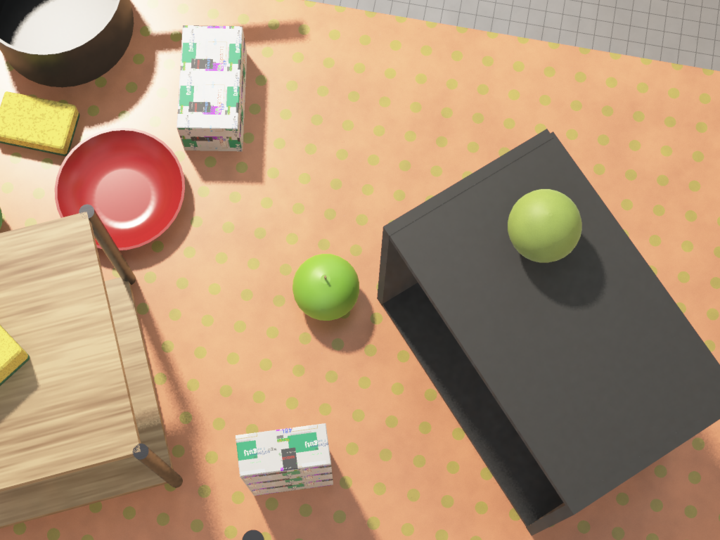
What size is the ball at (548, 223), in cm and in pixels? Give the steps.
Real size ≈ 6.5 cm
Endpoints: (511, 242), (577, 209)
Apparent size = sqrt((577 - 511)^2 + (242 - 209)^2) = 74 px
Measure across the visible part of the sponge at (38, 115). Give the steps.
Real size ≈ 6.1 cm
Endpoints: (32, 149), (42, 98)
Apparent size = sqrt((42 - 32)^2 + (149 - 98)^2) = 52 px
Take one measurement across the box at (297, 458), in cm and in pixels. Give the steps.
Real size ≈ 8.6 cm
Endpoints: (239, 466), (329, 454)
Apparent size = sqrt((329 - 239)^2 + (466 - 454)^2) = 91 px
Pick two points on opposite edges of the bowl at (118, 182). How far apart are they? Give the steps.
Real size ≈ 14.6 cm
Endpoints: (67, 154), (176, 214)
Apparent size = sqrt((176 - 67)^2 + (214 - 154)^2) = 124 px
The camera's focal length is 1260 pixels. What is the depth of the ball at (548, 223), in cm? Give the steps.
Depth = focal length * real size / apparent size = 1260 * 6.5 / 74 = 110.7 cm
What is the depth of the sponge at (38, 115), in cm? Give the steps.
Depth = focal length * real size / apparent size = 1260 * 6.1 / 52 = 147.8 cm
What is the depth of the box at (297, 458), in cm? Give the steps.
Depth = focal length * real size / apparent size = 1260 * 8.6 / 91 = 119.1 cm
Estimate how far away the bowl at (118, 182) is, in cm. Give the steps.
Depth = focal length * real size / apparent size = 1260 * 14.6 / 124 = 148.4 cm
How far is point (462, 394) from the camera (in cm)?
139.8
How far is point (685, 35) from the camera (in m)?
2.48
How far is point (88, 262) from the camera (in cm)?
119.3
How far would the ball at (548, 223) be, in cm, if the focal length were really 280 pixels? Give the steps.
Depth = focal length * real size / apparent size = 280 * 6.5 / 74 = 24.6 cm
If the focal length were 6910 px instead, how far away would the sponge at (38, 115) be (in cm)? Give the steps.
Depth = focal length * real size / apparent size = 6910 * 6.1 / 52 = 810.6 cm
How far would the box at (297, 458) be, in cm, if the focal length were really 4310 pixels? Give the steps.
Depth = focal length * real size / apparent size = 4310 * 8.6 / 91 = 407.3 cm
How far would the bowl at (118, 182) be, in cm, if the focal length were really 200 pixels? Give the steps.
Depth = focal length * real size / apparent size = 200 * 14.6 / 124 = 23.5 cm
